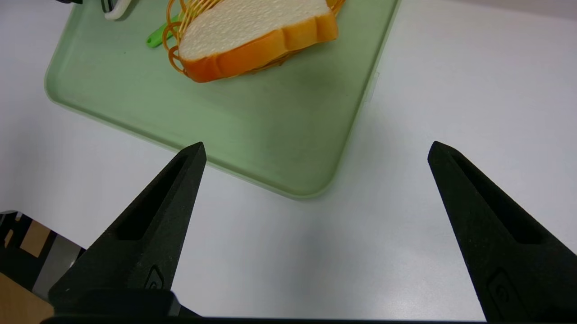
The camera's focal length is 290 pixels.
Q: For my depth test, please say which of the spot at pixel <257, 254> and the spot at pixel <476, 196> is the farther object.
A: spot at pixel <257, 254>
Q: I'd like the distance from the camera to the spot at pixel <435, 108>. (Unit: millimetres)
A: 261
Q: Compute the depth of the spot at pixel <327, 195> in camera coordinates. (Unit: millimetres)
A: 273
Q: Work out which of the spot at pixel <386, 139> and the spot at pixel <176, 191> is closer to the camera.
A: spot at pixel <176, 191>
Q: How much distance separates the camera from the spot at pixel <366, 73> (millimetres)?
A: 279
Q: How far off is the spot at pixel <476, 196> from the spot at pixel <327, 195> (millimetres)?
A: 190
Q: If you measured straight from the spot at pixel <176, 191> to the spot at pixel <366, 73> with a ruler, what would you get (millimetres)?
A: 239
